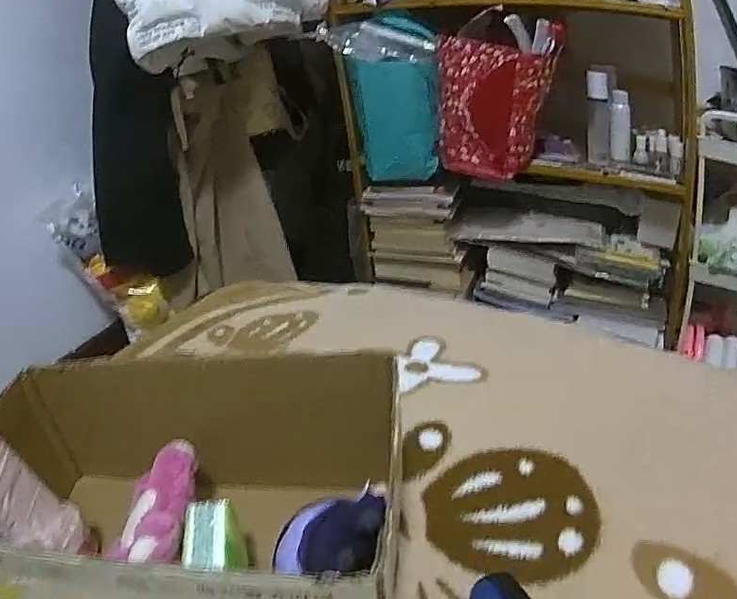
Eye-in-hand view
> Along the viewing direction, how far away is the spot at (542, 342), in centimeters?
53.3cm
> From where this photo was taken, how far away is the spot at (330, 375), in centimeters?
32.2cm
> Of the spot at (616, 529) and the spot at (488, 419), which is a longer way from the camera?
the spot at (488, 419)
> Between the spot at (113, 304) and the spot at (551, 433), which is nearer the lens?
the spot at (551, 433)
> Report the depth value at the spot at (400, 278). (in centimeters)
127.1cm
